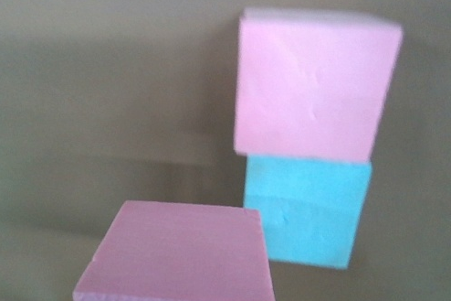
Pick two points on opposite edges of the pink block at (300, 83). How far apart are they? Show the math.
Real size ≈ 6.1 cm
Endpoints: (238, 79), (387, 90)
Size in pixels = √((387 − 238)² + (90 − 79)²) = 149 px
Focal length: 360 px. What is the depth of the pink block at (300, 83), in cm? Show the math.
Depth = focal length × real size ÷ size in pixels = 360 × 6.1 ÷ 149 = 14.7 cm
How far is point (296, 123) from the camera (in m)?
0.157
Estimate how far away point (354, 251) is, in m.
0.257
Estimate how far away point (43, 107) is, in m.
0.239
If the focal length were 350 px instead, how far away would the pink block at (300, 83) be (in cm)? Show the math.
Depth = focal length × real size ÷ size in pixels = 350 × 6.1 ÷ 149 = 14.3 cm
